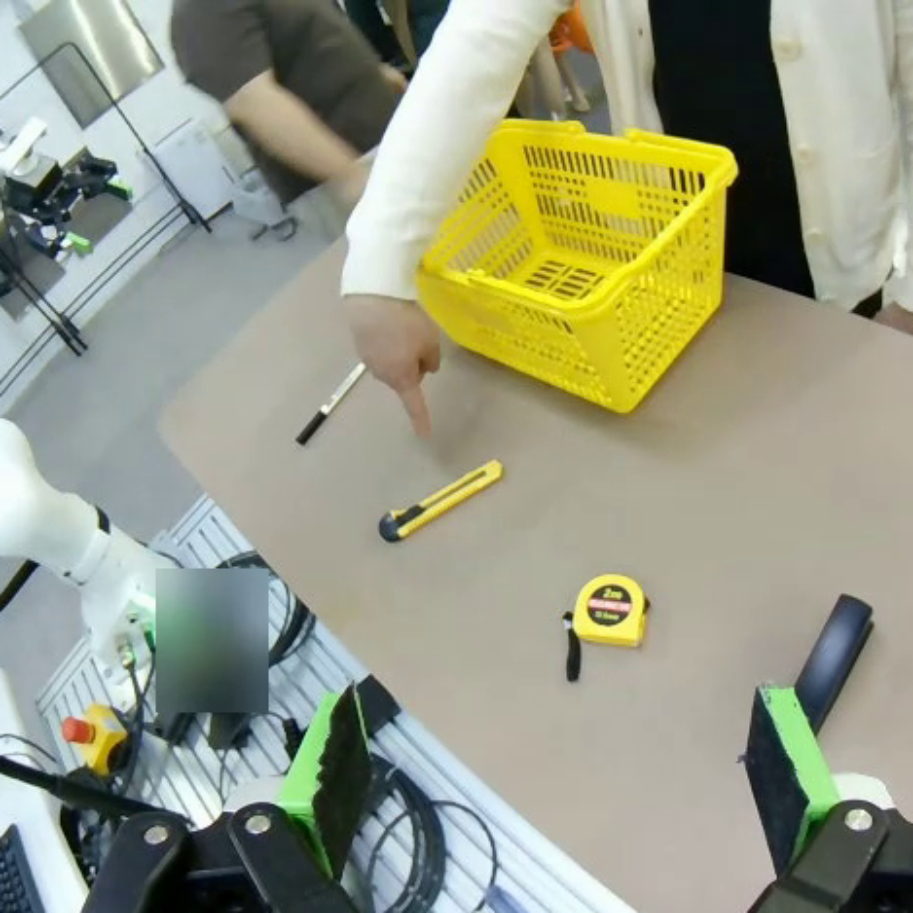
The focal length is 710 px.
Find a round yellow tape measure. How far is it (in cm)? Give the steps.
Pixel: (612, 604)
Endpoints: (569, 637), (644, 596)
Apparent size = sqrt((644 - 569)**2 + (637 - 596)**2) = 85 px
Actual size ~ 7.4 cm
Depth = focal length * actual size / apparent size = 710 * 7.4 / 85 = 61.8 cm
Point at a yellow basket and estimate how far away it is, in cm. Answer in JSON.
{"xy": [573, 267], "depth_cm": 87.7}
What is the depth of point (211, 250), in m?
3.453
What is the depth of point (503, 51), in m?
0.565
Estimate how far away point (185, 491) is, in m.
2.318
